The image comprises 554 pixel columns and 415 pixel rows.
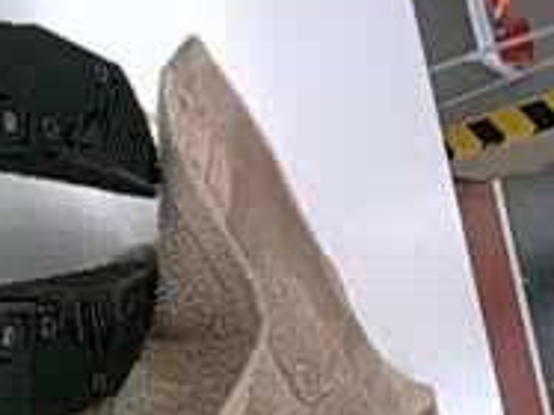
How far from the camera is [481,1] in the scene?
5.874ft

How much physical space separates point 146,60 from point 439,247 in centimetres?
26.1

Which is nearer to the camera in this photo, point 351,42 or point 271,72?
point 271,72

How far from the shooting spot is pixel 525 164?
99.68 inches

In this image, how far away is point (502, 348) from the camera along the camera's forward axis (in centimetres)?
252.2

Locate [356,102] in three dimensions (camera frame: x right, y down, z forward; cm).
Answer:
(5.5, -7.0, 43.0)

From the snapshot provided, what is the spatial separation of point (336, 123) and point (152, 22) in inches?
5.32

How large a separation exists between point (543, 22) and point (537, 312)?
159.0 cm

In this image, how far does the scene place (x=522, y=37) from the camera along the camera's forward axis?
166.2 cm

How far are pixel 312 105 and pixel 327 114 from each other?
13mm

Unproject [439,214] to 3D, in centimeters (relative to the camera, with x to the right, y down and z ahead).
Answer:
(12.5, 0.6, 48.0)

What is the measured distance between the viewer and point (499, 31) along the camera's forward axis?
1.828 metres

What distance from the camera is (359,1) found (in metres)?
0.467

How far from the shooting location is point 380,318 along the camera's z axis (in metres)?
0.385

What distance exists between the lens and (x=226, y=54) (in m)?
0.343

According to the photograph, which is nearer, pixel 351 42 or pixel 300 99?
pixel 300 99

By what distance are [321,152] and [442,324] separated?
0.520 ft

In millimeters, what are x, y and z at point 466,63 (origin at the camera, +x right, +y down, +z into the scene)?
(630, -477, 2069)

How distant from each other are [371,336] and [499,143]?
73.54 inches

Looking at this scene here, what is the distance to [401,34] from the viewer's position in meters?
0.506
